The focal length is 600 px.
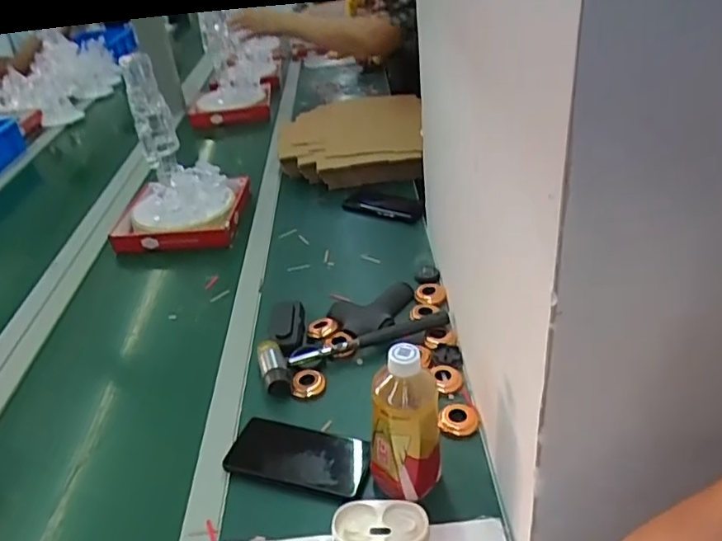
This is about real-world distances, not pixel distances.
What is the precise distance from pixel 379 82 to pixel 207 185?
3.596 ft

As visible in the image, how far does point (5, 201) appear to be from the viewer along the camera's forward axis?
1588 mm

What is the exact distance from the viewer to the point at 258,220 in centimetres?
120.1

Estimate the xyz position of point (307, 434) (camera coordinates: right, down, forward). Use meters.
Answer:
(-0.065, 0.199, 0.722)

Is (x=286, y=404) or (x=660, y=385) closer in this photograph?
(x=660, y=385)

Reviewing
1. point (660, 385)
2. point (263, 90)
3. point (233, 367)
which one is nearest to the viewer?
point (660, 385)

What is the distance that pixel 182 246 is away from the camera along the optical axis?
1.151 meters

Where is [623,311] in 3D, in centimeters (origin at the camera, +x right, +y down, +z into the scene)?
(17.1, 2.7, 38.9)

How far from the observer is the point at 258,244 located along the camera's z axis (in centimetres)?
111.8

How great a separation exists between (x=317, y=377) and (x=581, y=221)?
52.2 cm

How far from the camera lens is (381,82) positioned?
6.781ft

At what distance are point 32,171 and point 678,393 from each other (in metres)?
1.808

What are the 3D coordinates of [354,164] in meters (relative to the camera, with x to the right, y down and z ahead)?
(-0.014, -0.220, 1.235)

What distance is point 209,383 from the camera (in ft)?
2.943

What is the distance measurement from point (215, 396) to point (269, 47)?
159.6cm

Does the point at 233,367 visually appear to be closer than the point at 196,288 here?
Yes

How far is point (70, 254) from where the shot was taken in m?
1.124

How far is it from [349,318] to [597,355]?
0.500 metres

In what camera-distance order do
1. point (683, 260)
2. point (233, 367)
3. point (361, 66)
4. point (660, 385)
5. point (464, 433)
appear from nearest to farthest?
point (683, 260)
point (660, 385)
point (464, 433)
point (233, 367)
point (361, 66)

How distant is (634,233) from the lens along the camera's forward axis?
1.141ft

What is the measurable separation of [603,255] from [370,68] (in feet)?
6.046

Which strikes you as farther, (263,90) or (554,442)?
(263,90)

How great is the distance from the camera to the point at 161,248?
3.767 feet
